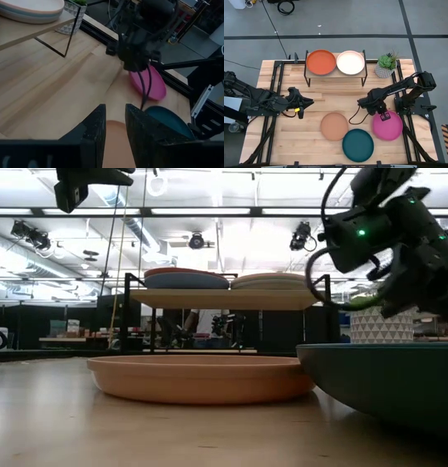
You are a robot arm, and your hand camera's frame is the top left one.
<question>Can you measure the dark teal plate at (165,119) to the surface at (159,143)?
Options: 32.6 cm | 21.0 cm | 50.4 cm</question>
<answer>50.4 cm</answer>
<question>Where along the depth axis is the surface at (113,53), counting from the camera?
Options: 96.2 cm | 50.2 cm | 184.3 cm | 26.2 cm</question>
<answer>50.2 cm</answer>
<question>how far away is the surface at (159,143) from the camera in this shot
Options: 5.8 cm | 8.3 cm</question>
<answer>5.8 cm</answer>
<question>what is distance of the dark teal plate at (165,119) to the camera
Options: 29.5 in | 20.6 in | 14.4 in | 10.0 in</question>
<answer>20.6 in</answer>
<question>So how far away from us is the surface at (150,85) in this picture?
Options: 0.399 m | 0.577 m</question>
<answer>0.577 m</answer>
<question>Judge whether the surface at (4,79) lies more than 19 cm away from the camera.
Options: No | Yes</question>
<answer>Yes</answer>
